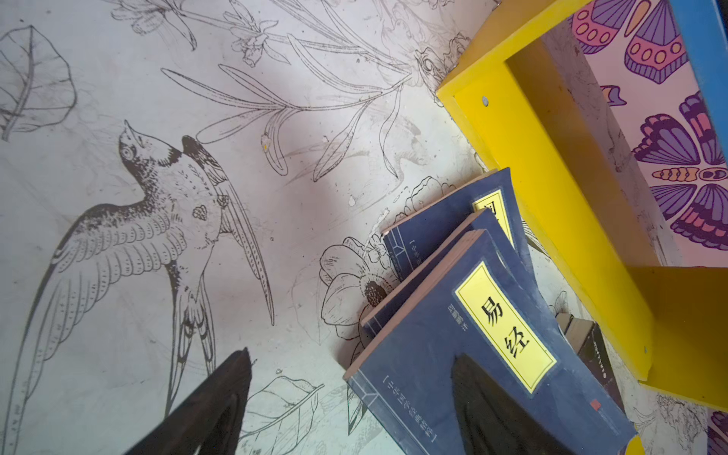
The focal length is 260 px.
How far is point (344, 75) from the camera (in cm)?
19.3
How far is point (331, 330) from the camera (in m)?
0.17
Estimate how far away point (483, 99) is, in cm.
25.1
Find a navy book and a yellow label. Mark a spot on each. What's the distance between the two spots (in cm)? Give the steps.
Navy book: pixel (468, 311), depth ~ 17.7 cm
Yellow label: pixel (519, 346), depth ~ 18.5 cm
Difference in the image plane ~ 4.9 cm
Depth difference = 18.5 - 17.7 = 0.8 cm
Distance = sqrt(difference in the image plane**2 + depth difference**2) = sqrt(4.9**2 + 0.8**2) = 5.0 cm
